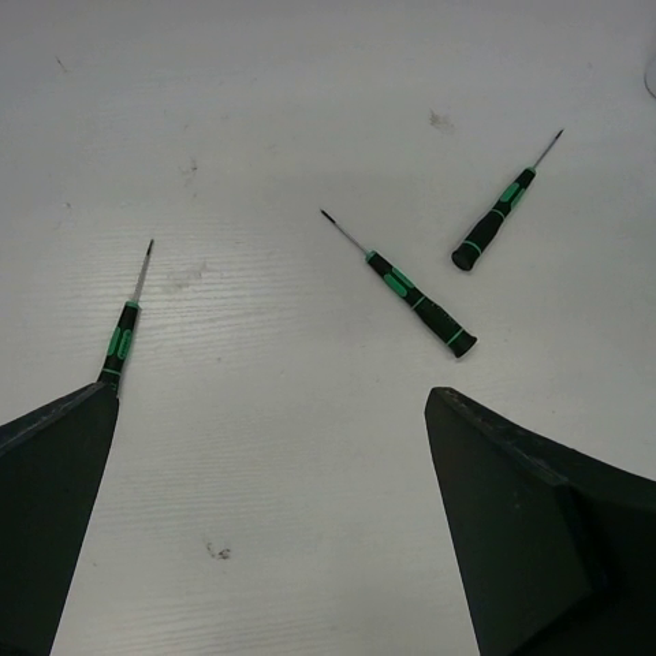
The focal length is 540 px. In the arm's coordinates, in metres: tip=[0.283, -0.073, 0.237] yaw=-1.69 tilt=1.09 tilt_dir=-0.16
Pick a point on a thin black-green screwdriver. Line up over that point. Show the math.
Thin black-green screwdriver: pixel (120, 342)
Spot straight below the gripper: (257, 428)
Error right in the image ≈ -0.092 m
Error up in the image ≈ 0.056 m
Image right, in the arm's axes = (cos(yaw), sin(yaw)) = (cos(-1.69), sin(-1.69)) = (-0.119, -0.993)
Image up, in the arm's axes = (-sin(yaw), cos(yaw)) = (0.993, -0.119)
Move = error right × image right + error up × image up = -0.092 × (-0.119, -0.993) + 0.056 × (0.993, -0.119) = (0.067, 0.085) m
Goal = tip + move = (0.283, -0.073) + (0.067, 0.085) = (0.350, 0.012) m
Length of the move = √(0.067² + 0.085²) = 0.108 m
Already lined up (within 0.02 m)? 0.108 ≥ 0.02, so no
